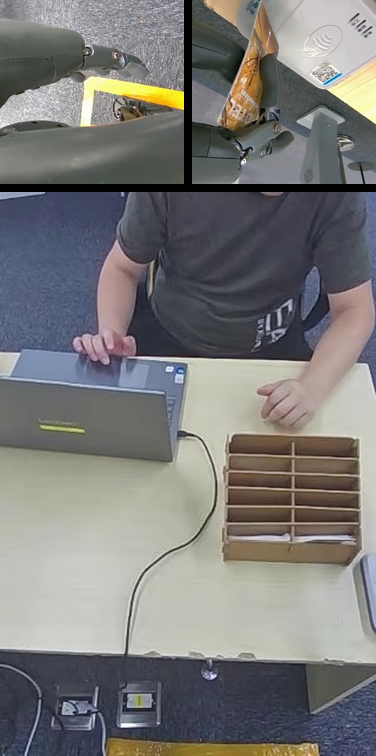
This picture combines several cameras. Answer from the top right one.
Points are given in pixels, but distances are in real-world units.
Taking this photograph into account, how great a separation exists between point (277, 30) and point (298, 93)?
1.193m

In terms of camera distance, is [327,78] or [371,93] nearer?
[327,78]

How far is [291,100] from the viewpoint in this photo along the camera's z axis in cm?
139.1

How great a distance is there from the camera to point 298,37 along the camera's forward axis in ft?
0.482

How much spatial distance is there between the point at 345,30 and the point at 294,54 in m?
0.046

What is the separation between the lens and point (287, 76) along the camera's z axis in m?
1.206

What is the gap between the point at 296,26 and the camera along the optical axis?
0.462 feet

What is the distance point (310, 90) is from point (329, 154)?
48.4 cm

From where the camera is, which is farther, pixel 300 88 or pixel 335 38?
pixel 300 88

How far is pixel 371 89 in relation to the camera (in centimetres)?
22.7

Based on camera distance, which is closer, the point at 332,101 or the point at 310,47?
the point at 310,47

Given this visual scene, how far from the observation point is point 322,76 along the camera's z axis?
176 mm

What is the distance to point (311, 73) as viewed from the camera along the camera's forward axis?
17.3 cm

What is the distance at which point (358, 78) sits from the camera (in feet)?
0.713

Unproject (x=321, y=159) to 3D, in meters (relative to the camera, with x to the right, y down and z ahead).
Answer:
(0.253, 0.466, 1.170)

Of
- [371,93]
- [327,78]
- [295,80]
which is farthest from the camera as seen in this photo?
[295,80]

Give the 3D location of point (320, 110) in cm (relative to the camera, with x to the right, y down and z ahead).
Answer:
(29.1, 15.4, 141.8)

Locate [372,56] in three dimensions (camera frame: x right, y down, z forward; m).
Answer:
(0.075, -0.031, 0.155)

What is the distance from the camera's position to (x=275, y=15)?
138mm

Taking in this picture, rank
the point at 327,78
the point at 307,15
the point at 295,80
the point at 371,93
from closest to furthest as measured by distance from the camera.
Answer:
the point at 307,15 → the point at 327,78 → the point at 371,93 → the point at 295,80

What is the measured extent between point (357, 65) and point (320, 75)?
0.109 feet

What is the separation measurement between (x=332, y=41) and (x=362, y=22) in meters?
0.024

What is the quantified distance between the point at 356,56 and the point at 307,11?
6.0cm
